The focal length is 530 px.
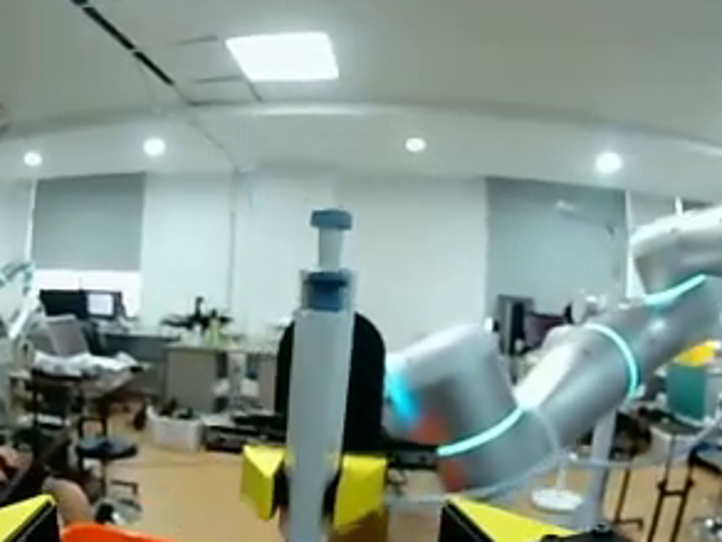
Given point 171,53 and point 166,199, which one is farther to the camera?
point 166,199

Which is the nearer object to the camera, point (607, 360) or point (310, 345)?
point (310, 345)

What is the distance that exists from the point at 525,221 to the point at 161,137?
3.698 metres

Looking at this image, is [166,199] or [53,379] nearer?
[53,379]

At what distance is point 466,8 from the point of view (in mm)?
2453

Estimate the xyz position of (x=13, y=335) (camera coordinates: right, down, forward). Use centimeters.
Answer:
(-204.4, 36.3, 261.1)

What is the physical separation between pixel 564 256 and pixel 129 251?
4.682 m

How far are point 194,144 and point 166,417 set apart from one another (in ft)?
7.947

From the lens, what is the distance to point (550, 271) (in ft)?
17.560

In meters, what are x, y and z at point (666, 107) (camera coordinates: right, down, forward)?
(2.282, -1.193, 3.241)

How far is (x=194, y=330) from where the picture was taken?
4.335 metres

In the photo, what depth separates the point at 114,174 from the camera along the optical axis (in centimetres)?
537.6

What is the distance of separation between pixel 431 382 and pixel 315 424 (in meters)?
0.265

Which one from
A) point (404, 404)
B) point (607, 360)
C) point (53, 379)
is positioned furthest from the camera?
point (53, 379)

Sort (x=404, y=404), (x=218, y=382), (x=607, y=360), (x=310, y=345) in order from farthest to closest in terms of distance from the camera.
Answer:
(x=218, y=382), (x=607, y=360), (x=404, y=404), (x=310, y=345)

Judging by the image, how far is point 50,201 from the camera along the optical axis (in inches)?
210.24

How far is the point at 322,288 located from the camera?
208 millimetres

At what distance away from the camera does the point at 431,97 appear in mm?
3685

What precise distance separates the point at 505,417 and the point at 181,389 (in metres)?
3.753

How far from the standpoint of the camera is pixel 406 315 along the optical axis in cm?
526.3

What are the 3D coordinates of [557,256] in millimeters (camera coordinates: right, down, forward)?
(2120, -183, 5365)

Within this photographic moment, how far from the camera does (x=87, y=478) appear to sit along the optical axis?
7.936 feet

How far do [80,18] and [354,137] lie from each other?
2.523 metres
